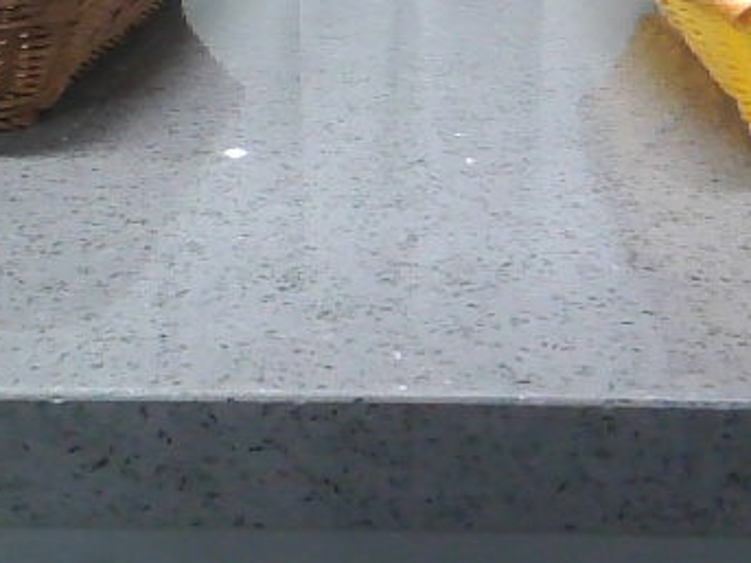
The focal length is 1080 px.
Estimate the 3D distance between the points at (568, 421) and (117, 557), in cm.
13.3
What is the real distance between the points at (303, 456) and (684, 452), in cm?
9.0
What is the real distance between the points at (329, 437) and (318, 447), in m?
0.004
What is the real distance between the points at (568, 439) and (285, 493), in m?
0.069
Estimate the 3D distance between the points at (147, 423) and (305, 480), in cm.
4.0
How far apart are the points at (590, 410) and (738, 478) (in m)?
0.041
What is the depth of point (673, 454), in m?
0.254
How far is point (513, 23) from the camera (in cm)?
87.0
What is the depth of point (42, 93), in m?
0.408
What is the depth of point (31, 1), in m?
0.364
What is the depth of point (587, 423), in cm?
25.1
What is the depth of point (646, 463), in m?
0.255
